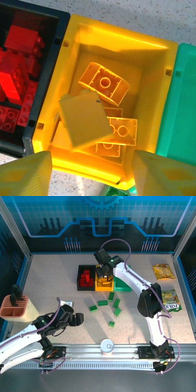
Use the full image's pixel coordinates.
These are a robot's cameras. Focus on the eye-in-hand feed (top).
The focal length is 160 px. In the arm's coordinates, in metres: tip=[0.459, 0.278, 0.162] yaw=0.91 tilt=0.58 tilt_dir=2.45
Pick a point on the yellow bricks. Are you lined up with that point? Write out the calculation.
Yellow bricks: pixel (85, 118)
Where the gripper would land: (90, 135)
Offset right in the picture ~ -0.005 m
Offset up in the picture ~ 0.024 m
Picture right, in the arm's axes = (cos(yaw), sin(yaw)) = (cos(0.91), sin(0.91)) = (0.614, 0.790)
Picture up, in the arm's axes = (-sin(yaw), cos(yaw)) = (-0.790, 0.614)
Move = offset right * picture right + offset up * picture up = -0.005 * (0.614, 0.790) + 0.024 * (-0.790, 0.614) = (-0.022, 0.011) m
Target = tip + move = (0.459, 0.278) + (-0.022, 0.011) = (0.437, 0.289) m
Length of the move = sqrt((-0.022)**2 + 0.011**2) = 0.025 m
Lined up (within 0.02 m)? 0.025 >= 0.02, so no
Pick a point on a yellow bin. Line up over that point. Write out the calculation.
Yellow bin: pixel (121, 41)
Where the gripper would land: (90, 135)
Offset right in the picture ~ 0.036 m
Offset up in the picture ~ 0.110 m
Picture right, in the arm's axes = (cos(yaw), sin(yaw)) = (cos(0.91), sin(0.91)) = (0.614, 0.790)
Picture up, in the arm's axes = (-sin(yaw), cos(yaw)) = (-0.790, 0.614)
Move = offset right * picture right + offset up * picture up = 0.036 * (0.614, 0.790) + 0.110 * (-0.790, 0.614) = (-0.065, 0.096) m
Target = tip + move = (0.459, 0.278) + (-0.065, 0.096) = (0.394, 0.374) m
Length of the move = sqrt((-0.065)**2 + 0.096**2) = 0.116 m
Lined up before the move (within 0.02 m)? 0.116 >= 0.02, so no
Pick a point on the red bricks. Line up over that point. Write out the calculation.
Red bricks: pixel (11, 77)
Where the gripper would land: (90, 135)
Offset right in the picture ~ -0.086 m
Offset up in the picture ~ 0.070 m
Picture right, in the arm's axes = (cos(yaw), sin(yaw)) = (cos(0.91), sin(0.91)) = (0.614, 0.790)
Picture up, in the arm's axes = (-sin(yaw), cos(yaw)) = (-0.790, 0.614)
Move = offset right * picture right + offset up * picture up = -0.086 * (0.614, 0.790) + 0.070 * (-0.790, 0.614) = (-0.108, -0.025) m
Target = tip + move = (0.459, 0.278) + (-0.108, -0.025) = (0.351, 0.253) m
Length of the move = sqrt((-0.108)**2 + (-0.025)**2) = 0.111 m
Lined up before the move (within 0.02 m)? 0.111 >= 0.02, so no
